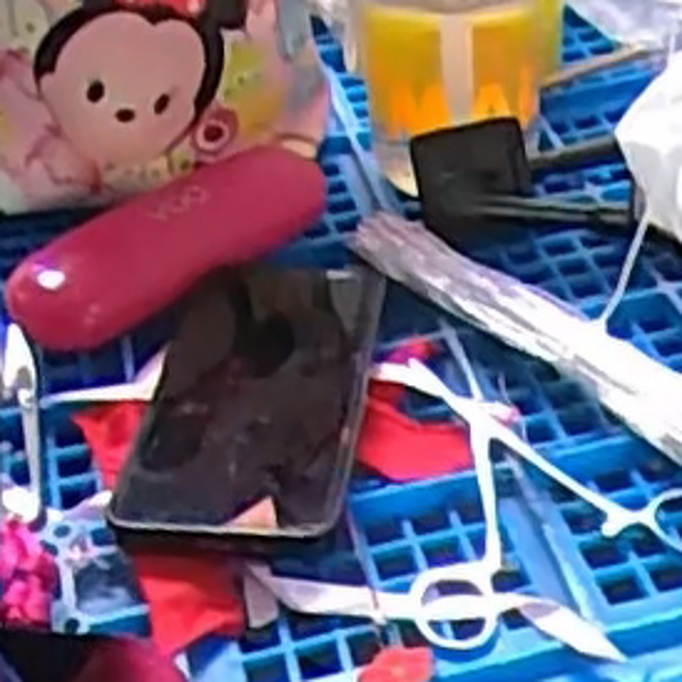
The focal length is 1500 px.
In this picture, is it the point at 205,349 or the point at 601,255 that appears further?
the point at 205,349

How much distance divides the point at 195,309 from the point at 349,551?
8.73 inches

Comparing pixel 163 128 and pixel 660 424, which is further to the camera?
pixel 163 128

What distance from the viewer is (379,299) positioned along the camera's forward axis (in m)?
0.617

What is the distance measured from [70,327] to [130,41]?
0.391ft

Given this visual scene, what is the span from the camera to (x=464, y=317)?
0.592m

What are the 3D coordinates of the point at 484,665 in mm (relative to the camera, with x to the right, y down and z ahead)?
(44, 100, 460)

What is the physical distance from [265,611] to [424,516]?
0.066 meters

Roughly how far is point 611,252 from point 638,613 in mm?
206

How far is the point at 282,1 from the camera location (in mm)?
672

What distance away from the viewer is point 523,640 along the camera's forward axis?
0.468 m

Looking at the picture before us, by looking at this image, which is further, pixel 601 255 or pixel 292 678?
pixel 601 255

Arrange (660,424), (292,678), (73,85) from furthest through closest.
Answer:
(73,85) > (660,424) > (292,678)

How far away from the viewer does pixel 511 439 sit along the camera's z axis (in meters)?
0.533

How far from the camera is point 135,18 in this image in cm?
59.9

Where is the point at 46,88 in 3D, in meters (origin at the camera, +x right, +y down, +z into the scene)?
(-0.121, -0.104, 0.618)

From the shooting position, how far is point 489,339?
0.581m

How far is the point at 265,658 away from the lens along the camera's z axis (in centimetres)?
47.7

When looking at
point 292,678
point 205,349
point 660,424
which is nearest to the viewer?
point 292,678

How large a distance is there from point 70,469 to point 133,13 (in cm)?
18.3

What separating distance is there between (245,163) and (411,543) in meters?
0.207

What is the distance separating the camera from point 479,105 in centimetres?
66.0

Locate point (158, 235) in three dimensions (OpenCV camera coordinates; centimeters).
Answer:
(-7.4, -4.3, 60.7)
